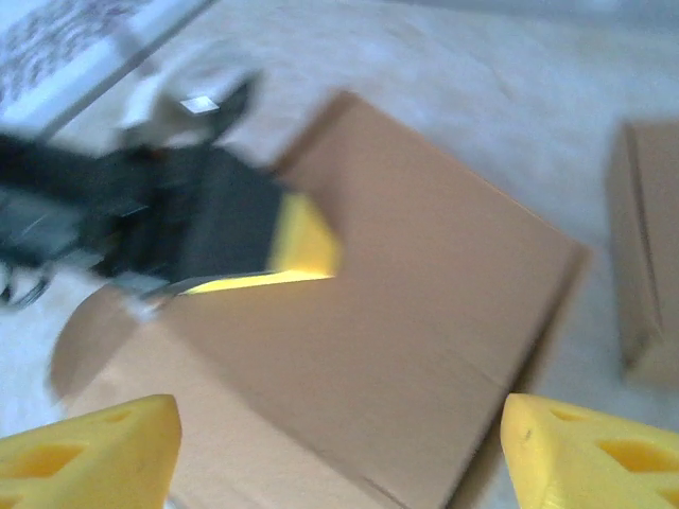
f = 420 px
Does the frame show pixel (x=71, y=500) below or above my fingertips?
below
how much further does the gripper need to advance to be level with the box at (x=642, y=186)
16.7 cm
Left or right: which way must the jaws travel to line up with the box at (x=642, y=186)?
right
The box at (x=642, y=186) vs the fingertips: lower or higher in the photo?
higher
